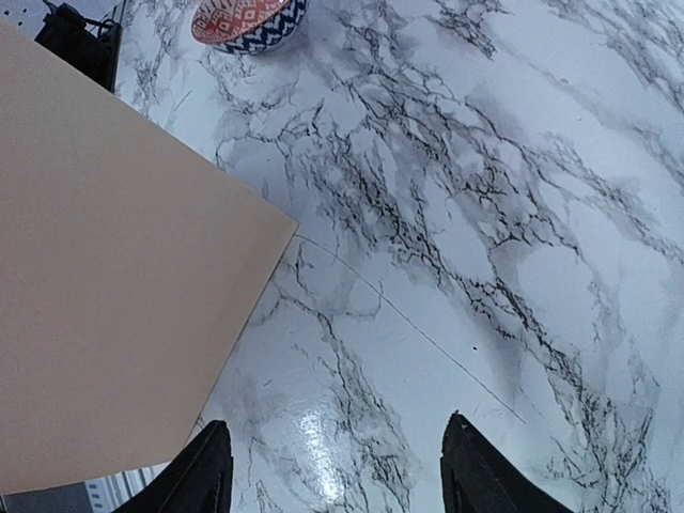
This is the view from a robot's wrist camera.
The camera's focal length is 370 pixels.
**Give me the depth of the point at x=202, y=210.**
17.7 cm

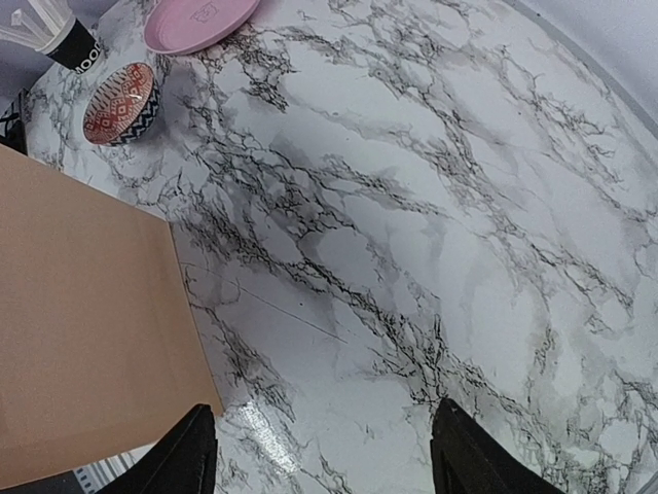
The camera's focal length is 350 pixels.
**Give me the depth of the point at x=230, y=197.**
35.2 cm

